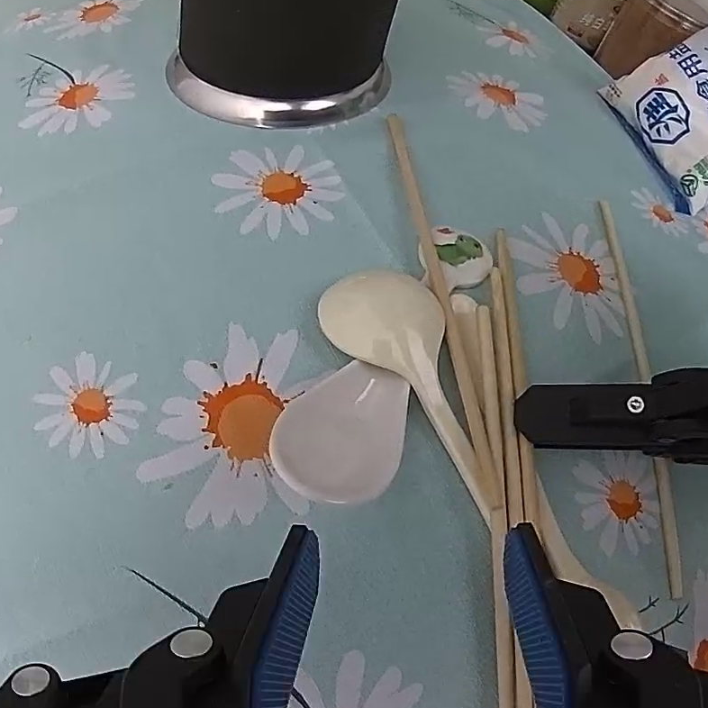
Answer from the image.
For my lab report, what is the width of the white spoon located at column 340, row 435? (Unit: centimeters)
It measures about 3.9 centimeters.
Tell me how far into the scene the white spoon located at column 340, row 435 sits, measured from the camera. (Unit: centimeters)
15.8 centimeters or so.
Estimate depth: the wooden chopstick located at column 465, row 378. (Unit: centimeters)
Around 19.4 centimeters.
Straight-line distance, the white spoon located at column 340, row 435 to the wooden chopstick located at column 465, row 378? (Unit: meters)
About 0.056 meters, straight-line.
